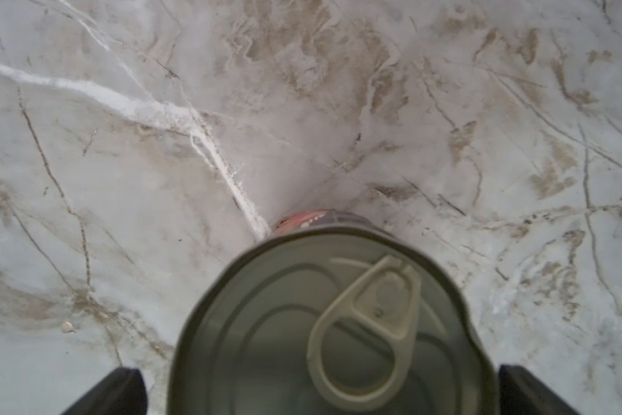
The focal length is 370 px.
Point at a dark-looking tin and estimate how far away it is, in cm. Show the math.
Location: (331, 393)
Endpoints: (174, 359), (487, 359)
Apparent size = 487 − 174 = 313 px
True size ≈ 7.2 cm
Depth = focal length × true size / apparent size = 370 × 7.2 / 313 = 8.5 cm
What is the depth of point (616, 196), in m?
0.195
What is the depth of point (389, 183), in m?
0.193
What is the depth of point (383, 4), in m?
0.198
